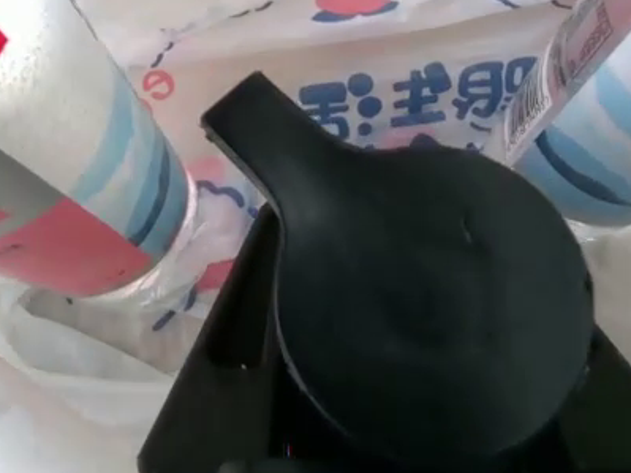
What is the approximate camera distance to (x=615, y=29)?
0.324 ft

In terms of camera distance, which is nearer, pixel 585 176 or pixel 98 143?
pixel 98 143

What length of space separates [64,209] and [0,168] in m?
0.020

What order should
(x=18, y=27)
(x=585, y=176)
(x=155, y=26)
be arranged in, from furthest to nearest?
(x=155, y=26) → (x=585, y=176) → (x=18, y=27)

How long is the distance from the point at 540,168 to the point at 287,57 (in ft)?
0.318

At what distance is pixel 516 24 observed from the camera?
0.183m

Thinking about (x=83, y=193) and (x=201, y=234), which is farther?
(x=201, y=234)

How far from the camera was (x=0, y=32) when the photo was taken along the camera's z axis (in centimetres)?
7.0

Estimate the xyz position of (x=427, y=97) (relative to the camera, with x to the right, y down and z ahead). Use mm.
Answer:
(43, -53, 196)

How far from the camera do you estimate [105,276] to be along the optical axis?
5.28 inches

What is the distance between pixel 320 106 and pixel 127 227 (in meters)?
0.095

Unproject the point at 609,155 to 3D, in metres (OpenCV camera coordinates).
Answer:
(0.069, -0.019, 0.119)

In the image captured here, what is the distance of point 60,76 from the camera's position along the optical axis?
3.29 inches

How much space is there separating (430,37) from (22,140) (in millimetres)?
147

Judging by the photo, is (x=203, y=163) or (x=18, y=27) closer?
(x=18, y=27)

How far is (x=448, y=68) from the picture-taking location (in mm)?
191

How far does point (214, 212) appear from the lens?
7.62 inches

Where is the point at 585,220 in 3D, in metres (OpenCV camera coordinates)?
(0.081, -0.005, 0.152)

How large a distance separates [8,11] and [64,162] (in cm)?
2.9

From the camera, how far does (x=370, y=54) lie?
0.187m

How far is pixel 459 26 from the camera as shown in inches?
7.22

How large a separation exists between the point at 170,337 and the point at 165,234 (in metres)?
0.059

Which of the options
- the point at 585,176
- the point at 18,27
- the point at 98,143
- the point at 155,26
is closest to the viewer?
the point at 18,27
